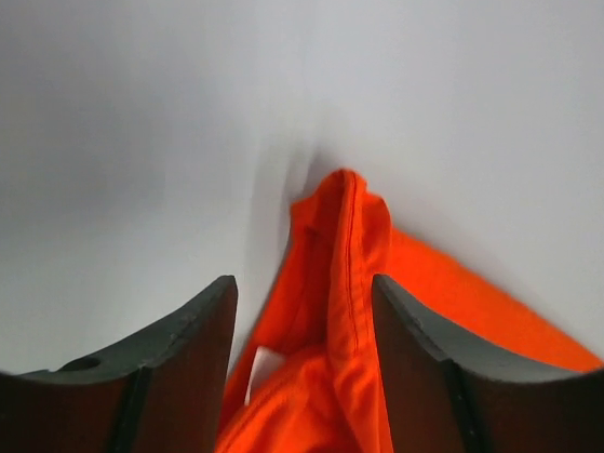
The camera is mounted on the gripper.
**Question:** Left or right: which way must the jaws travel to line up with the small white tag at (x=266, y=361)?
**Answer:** Left

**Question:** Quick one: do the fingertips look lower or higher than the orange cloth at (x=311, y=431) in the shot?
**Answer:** Higher

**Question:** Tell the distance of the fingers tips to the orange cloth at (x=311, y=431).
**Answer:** 4.4 in

